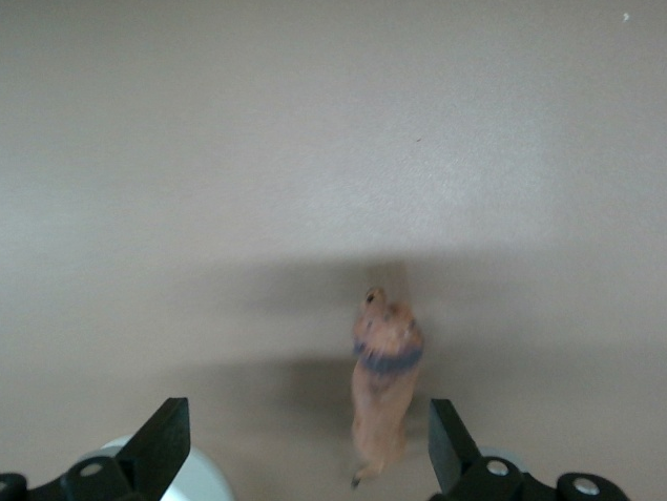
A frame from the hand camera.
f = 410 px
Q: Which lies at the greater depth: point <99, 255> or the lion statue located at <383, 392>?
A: point <99, 255>
